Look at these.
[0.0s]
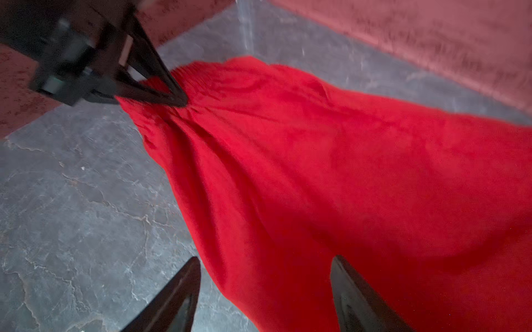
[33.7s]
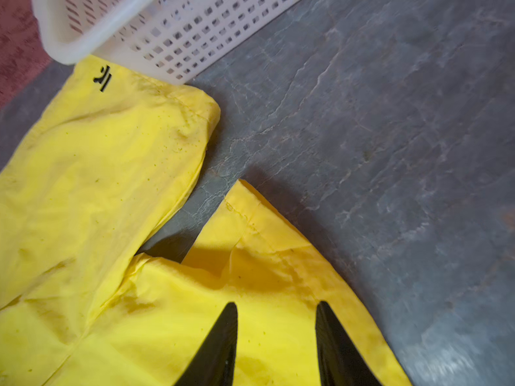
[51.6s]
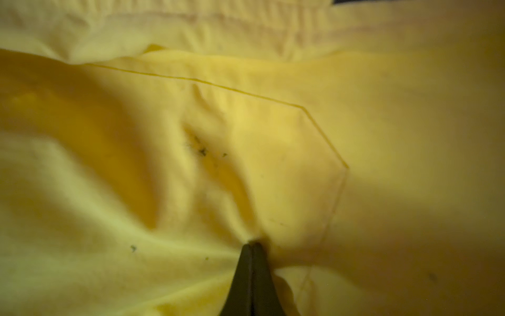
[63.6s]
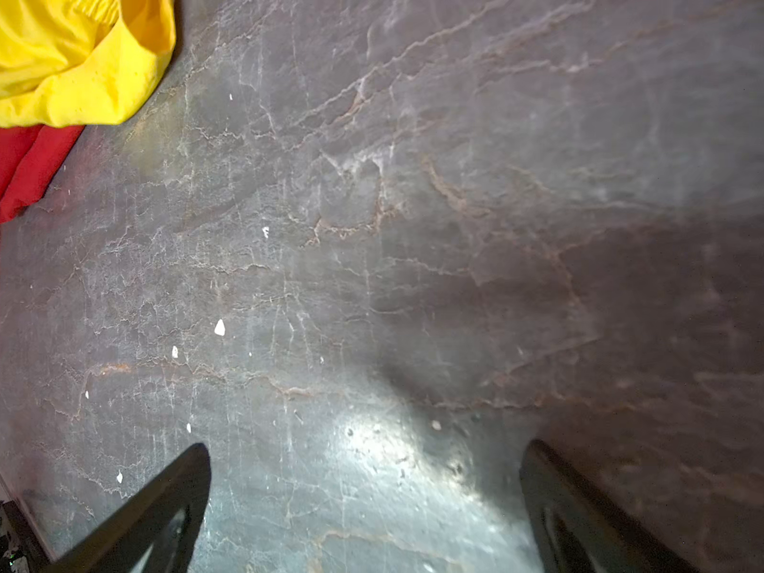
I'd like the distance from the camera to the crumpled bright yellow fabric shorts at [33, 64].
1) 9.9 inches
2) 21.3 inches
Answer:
1)
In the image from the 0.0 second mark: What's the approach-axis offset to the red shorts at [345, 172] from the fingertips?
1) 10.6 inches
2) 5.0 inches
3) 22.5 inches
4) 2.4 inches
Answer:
2)
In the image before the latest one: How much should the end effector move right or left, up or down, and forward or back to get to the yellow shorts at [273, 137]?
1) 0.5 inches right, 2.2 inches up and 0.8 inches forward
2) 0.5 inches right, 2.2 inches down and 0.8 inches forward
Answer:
1)
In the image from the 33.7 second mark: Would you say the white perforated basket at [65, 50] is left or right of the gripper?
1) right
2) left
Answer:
2)
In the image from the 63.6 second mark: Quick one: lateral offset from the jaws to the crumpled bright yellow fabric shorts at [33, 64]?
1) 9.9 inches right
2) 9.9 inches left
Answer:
2)
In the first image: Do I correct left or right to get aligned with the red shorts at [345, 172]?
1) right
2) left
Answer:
1)
